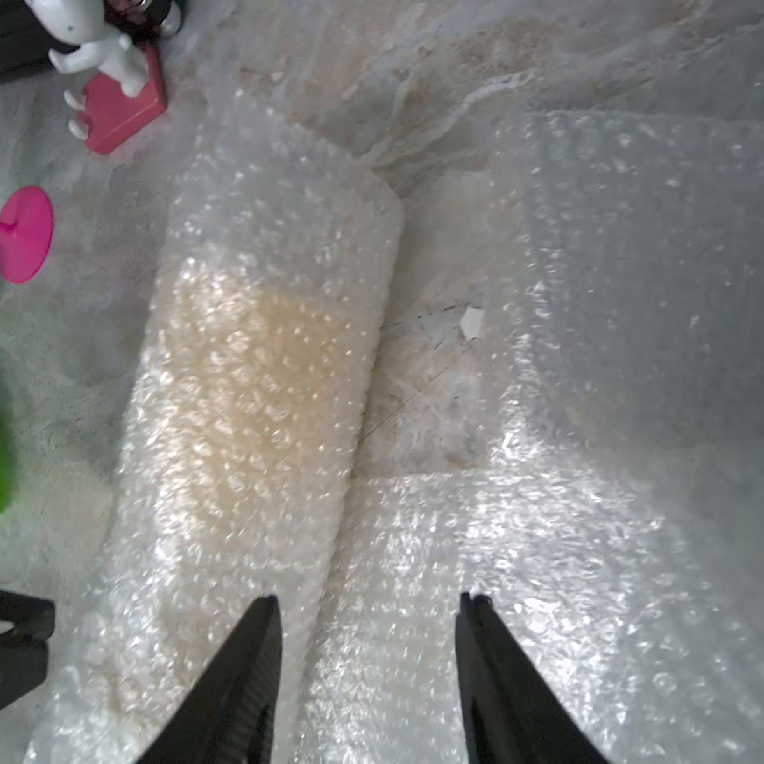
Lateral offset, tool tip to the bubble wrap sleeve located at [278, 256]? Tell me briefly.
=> 1.2 in to the left, roughly.
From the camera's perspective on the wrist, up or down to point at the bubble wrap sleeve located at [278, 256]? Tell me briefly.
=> Looks like up.
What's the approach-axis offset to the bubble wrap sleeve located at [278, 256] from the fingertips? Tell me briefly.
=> Approximately 3.7 in.
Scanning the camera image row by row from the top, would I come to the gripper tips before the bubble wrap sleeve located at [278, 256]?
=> No.
